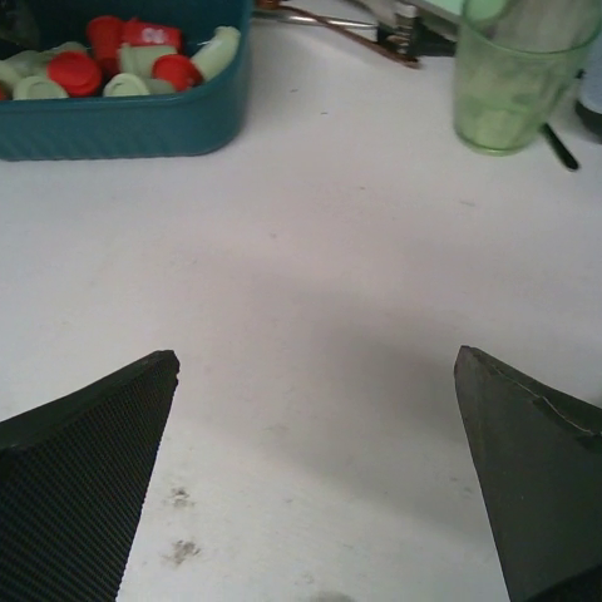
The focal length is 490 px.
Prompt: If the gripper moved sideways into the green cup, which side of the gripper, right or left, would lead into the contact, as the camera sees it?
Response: Right

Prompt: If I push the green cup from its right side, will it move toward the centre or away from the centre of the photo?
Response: Toward the centre

